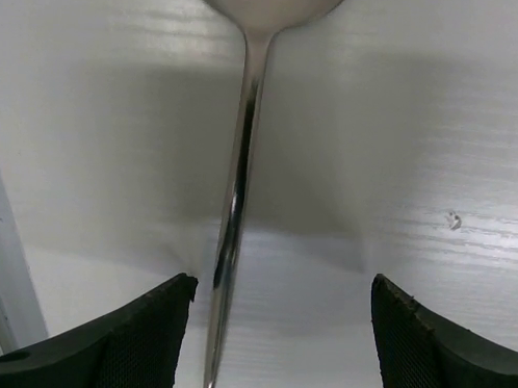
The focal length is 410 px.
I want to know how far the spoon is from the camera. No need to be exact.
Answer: approximately 10 centimetres
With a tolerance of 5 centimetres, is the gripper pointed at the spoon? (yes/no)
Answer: no
